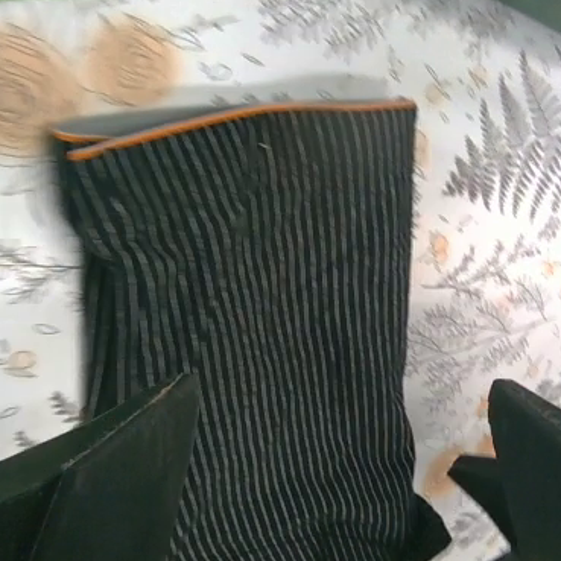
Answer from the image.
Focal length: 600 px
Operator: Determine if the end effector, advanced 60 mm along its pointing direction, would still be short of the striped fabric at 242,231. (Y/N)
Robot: Y
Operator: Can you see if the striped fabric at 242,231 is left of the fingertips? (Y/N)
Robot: Y
